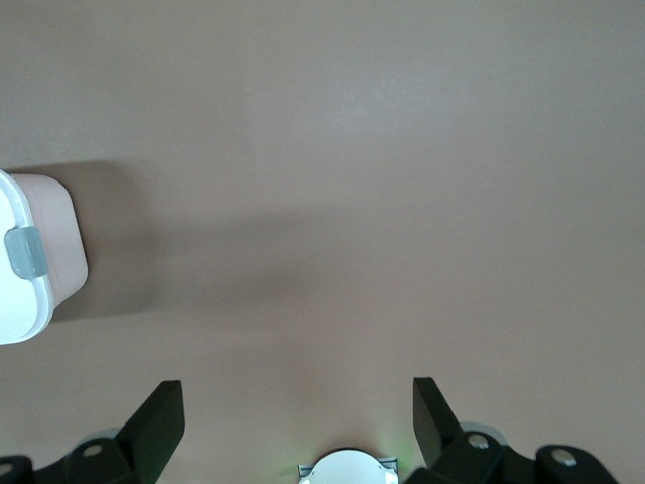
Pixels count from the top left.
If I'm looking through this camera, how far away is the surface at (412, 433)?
717 mm
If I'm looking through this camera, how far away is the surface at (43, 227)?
517 mm
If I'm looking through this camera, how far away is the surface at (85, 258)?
629 mm
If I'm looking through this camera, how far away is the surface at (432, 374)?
690 mm
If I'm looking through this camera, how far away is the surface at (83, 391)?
699 mm
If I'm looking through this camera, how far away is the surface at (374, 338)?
674 mm
